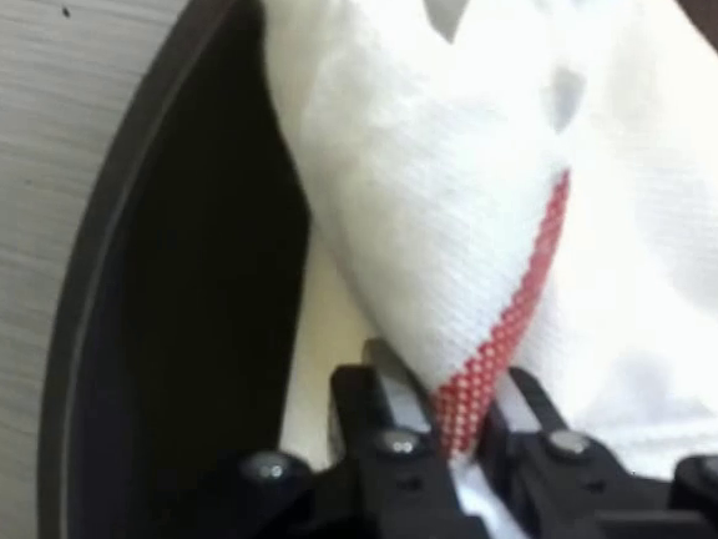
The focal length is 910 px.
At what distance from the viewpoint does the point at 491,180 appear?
0.150 meters

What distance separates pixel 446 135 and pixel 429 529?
70 mm

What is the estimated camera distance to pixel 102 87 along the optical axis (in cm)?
21.2

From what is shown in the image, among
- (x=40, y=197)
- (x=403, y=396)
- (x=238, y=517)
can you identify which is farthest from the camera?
(x=40, y=197)

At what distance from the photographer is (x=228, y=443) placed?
222 millimetres

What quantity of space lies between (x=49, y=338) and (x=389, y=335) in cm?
10.8

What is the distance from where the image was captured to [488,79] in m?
0.155

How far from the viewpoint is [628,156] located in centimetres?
17.9

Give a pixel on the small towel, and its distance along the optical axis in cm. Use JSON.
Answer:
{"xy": [706, 276], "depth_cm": 17.7}

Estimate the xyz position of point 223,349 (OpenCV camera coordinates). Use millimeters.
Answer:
(-33, 19, 218)

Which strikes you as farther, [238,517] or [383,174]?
[383,174]

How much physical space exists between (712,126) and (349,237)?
7.4 cm

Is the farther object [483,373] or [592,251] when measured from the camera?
[592,251]

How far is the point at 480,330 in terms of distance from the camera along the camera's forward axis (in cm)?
14.8

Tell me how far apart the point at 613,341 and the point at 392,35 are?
2.69 inches

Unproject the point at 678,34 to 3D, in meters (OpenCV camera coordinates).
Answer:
(0.059, -0.044, 0.180)

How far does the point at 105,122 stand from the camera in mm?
213

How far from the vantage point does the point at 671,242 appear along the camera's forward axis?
17.7 cm
